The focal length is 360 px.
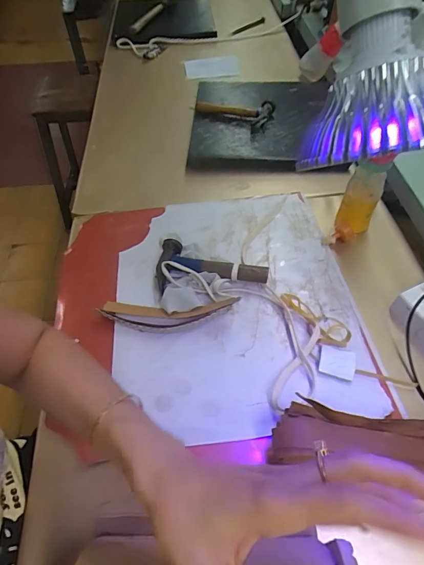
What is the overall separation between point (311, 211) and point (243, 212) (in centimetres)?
11.3

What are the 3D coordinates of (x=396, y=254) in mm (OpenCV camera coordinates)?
(299, -45, 589)

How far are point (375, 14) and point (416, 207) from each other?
1.857ft

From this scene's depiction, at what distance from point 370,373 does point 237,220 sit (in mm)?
302

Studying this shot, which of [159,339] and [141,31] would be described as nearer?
[159,339]

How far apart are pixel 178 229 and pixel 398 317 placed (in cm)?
34.2

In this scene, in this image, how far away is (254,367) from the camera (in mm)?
445

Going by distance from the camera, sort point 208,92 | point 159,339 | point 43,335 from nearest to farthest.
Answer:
point 43,335
point 159,339
point 208,92

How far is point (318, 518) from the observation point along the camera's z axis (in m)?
0.174

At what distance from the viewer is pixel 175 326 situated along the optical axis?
0.469 metres

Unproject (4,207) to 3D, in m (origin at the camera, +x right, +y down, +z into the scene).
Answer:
(-0.870, -0.315, 1.520)

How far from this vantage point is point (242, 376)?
438mm

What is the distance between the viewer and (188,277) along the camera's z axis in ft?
1.674

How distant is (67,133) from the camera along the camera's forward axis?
4.350ft

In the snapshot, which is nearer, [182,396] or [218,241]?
[182,396]

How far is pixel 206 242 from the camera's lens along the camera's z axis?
0.572 metres

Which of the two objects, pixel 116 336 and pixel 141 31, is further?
pixel 141 31

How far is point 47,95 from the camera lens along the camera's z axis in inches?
49.89

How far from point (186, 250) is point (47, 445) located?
0.990ft

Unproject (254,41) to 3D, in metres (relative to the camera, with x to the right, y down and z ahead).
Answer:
(0.121, -0.690, 1.036)

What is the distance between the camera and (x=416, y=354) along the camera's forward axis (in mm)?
449

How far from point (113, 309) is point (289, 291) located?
0.797ft

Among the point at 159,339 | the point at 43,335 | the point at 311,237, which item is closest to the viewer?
the point at 43,335
